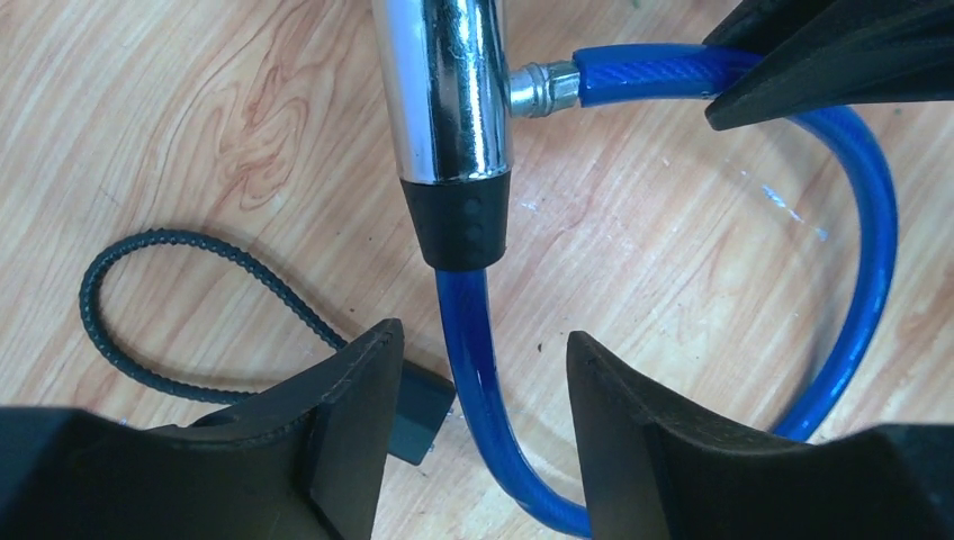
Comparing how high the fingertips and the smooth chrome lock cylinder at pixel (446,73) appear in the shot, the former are lower.
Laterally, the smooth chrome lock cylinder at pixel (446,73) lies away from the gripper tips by 0.6 centimetres to the left.
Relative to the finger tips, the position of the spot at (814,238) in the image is higher.
